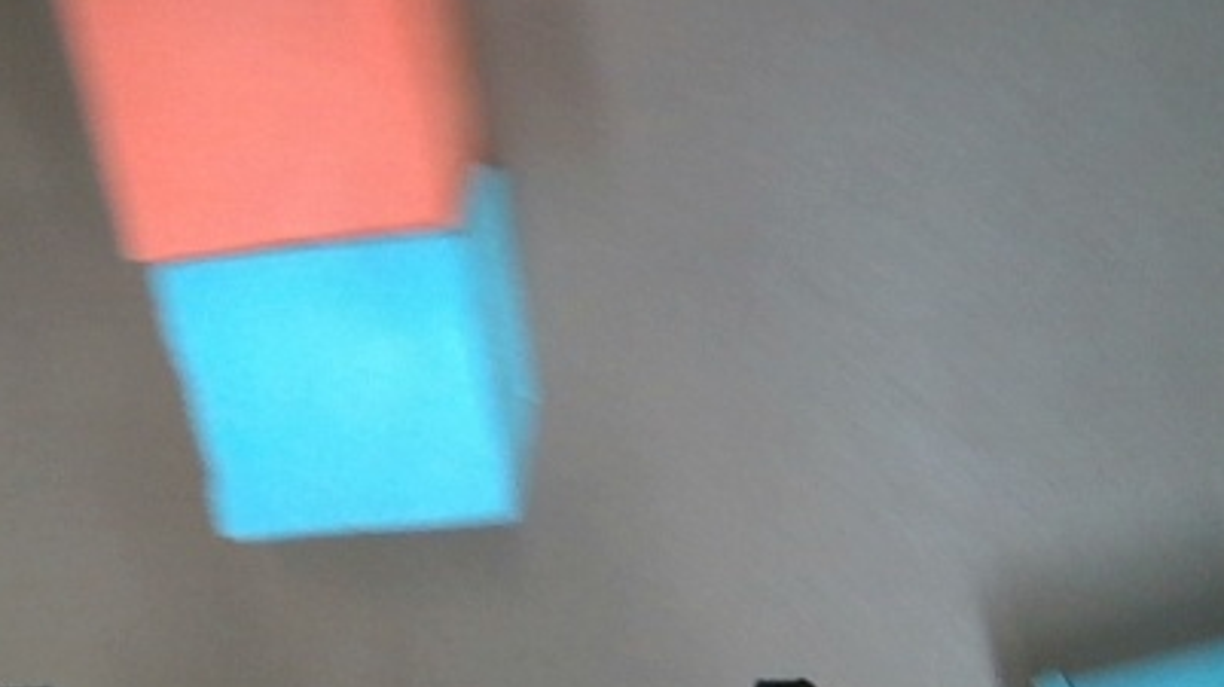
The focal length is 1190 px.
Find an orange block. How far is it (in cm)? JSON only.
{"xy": [273, 71], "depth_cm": 21.2}
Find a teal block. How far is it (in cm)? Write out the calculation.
Location: (361, 392)
Edges: (331, 245), (411, 530)
Apparent size = sqrt((411 - 331)^2 + (530 - 245)^2) = 296 px
Physical size: about 5.8 cm
Depth = focal length * physical size / apparent size = 1190 * 5.8 / 296 = 23.3 cm
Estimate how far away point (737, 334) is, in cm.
27.5
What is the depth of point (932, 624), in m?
0.294
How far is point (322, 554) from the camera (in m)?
0.303
